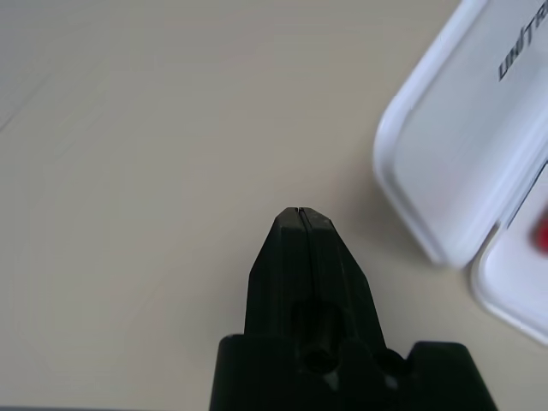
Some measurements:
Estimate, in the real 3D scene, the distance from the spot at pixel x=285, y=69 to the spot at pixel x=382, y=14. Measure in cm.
6.9 centimetres.
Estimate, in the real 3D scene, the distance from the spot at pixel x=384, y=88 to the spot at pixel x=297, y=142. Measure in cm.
5.7 centimetres.
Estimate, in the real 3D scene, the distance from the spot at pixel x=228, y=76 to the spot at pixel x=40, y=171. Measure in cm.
16.6 centimetres.
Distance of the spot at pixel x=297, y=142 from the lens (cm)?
19.4 centimetres.
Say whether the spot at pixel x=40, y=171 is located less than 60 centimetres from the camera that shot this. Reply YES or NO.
YES.
